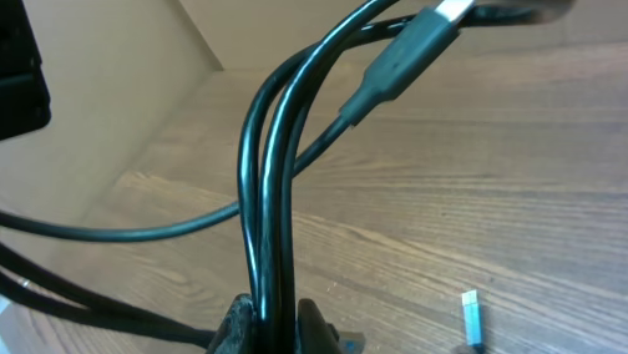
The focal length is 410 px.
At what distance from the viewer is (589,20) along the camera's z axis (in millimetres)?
572

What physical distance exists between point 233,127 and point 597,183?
0.66 m

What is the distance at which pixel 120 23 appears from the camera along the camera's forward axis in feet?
3.08

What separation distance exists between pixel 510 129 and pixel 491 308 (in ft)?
0.84

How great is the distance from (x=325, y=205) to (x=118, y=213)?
51.5 centimetres

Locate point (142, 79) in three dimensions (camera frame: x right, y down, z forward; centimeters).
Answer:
(-43.8, -25.0, 99.9)

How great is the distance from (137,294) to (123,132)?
0.48 m

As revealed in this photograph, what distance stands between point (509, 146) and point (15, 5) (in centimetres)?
54.7

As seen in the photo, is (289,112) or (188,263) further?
(188,263)

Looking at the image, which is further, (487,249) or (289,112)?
(487,249)

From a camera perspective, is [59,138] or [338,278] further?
[59,138]

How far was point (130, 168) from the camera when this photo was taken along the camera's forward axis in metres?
0.98

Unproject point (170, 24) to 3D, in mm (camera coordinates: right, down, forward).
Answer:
(-379, -402, 1030)

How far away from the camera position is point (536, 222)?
18.18 inches

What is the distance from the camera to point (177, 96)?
42.46 inches

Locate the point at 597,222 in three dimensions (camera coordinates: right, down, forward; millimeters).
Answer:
(292, 47, 435)

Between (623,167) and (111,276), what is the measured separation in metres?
0.79

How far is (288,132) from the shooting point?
0.09 m

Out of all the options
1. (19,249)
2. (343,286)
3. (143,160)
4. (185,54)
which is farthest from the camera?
(185,54)

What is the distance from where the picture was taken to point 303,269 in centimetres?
55.4

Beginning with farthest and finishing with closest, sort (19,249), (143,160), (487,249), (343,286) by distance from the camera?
(143,160) > (19,249) > (343,286) > (487,249)

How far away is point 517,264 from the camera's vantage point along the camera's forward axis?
1.443ft

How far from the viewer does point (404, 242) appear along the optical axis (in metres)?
0.52
